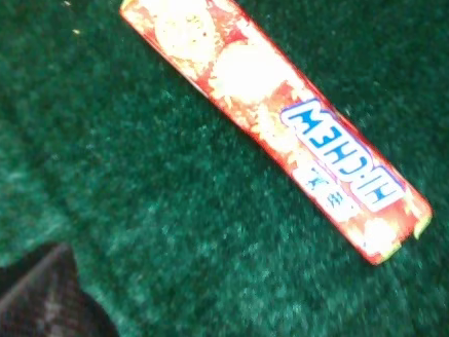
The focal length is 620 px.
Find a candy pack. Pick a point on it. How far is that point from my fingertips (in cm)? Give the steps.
Where the fingertips would meet: at (322, 267), depth ≈ 12.0 cm
Candy pack: at (277, 106), depth ≈ 21.0 cm
Ahead = object depth - fingertip depth = 21.0 - 12.0 = 9.0 cm
Right of the fingertips ≈ -1.3 cm
Down from the fingertips ≈ -3.2 cm
Distance = √(ahead² + right² + down²) = √(9.0² + (-1.3)² + (-3.2)²) = 9.6 cm
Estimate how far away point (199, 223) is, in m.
0.233
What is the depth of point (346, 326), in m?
0.245
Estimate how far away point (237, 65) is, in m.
0.207
